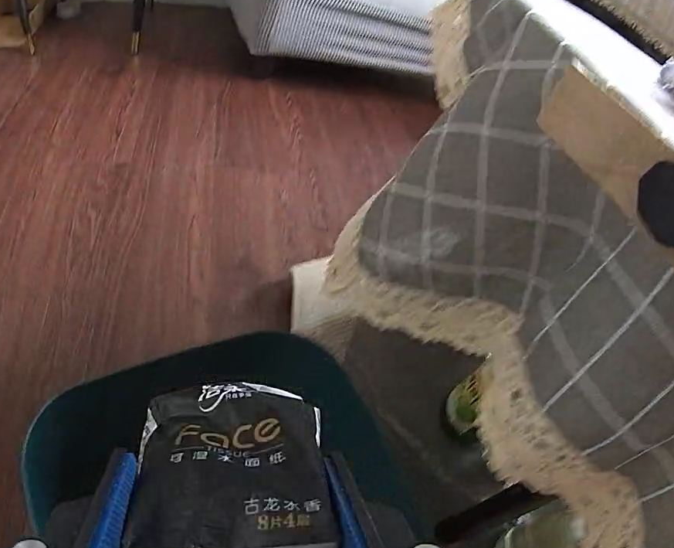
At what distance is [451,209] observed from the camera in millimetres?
258

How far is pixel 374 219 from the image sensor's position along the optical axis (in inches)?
12.04

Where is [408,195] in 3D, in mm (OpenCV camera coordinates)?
(43, -46, 279)

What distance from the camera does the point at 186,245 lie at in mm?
712

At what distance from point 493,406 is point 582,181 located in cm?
11.8

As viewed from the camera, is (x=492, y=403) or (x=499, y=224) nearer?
(x=492, y=403)

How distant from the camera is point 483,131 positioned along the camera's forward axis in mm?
233

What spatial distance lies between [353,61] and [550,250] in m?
0.98

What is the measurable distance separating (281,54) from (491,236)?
93.6 centimetres

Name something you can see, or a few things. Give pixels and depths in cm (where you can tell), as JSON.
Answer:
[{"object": "brown cardboard", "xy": [607, 148]}, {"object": "black tissue pack", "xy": [231, 495], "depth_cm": 9.7}, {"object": "open dark green bin", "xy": [69, 441], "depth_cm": 26.9}]

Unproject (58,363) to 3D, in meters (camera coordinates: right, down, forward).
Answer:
(-0.357, 0.110, 0.528)

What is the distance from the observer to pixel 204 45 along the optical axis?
1.18m

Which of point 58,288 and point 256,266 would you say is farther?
point 256,266

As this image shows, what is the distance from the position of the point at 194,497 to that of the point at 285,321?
0.59 metres

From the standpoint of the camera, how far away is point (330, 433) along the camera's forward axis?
34.4 centimetres

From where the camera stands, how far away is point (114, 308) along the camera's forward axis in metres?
0.61

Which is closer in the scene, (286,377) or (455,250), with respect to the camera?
(455,250)

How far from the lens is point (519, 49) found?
221 mm
